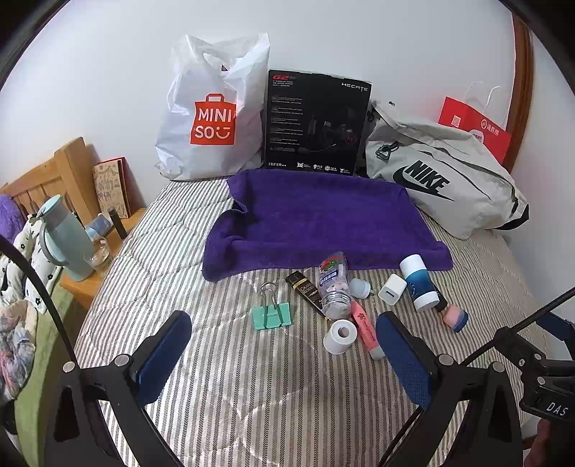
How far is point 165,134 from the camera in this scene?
37.6cm

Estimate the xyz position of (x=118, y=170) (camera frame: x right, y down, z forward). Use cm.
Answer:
(-54.8, -26.2, 54.4)

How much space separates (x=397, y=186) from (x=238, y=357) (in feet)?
1.42

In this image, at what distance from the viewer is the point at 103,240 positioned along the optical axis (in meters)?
0.44

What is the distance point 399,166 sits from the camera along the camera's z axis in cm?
40.4

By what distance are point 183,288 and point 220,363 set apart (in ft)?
0.37

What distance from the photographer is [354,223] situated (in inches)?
14.52

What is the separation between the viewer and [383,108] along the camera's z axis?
37.1cm

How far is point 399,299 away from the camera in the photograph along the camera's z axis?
270 mm

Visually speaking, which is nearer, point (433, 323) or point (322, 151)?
point (433, 323)

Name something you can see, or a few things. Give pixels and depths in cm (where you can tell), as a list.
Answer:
- white Miniso bag (212,111): 33.3 cm
- black box (316,126): 41.3 cm
- green binder clip (270,311): 23.6 cm
- clear bottle (333,286)
- pink highlighter (365,329): 22.8 cm
- grey Nike bag (442,187): 34.7 cm

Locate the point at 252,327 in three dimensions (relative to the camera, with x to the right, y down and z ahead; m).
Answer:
(-0.036, 0.089, 0.238)

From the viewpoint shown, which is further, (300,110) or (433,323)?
(300,110)

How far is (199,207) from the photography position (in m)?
0.39

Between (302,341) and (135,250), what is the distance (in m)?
0.29

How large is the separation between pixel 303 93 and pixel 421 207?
34.7 cm

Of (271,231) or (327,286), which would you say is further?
(271,231)

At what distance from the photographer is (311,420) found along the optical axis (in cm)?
16.5
